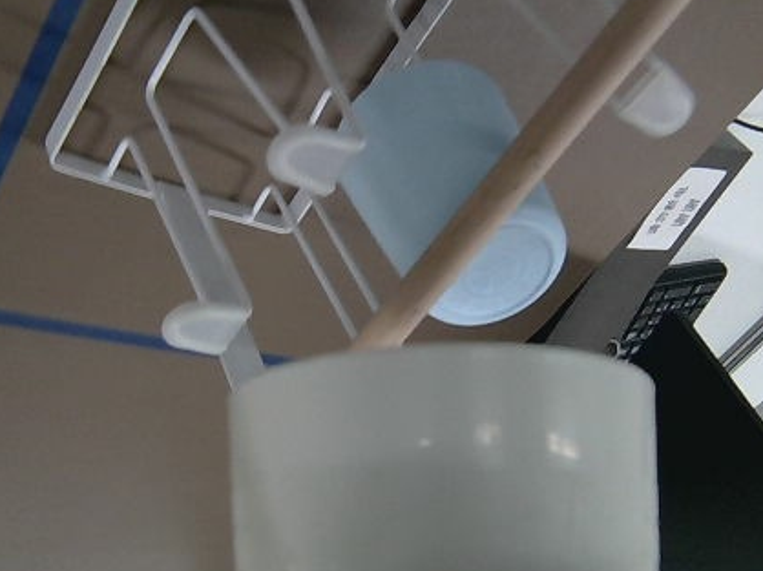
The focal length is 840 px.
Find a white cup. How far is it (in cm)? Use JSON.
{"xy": [446, 504], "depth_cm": 10.7}
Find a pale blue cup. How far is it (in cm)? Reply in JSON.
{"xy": [437, 121], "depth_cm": 29.5}
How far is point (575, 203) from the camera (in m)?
0.545
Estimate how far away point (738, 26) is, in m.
0.483
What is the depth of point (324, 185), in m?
0.237
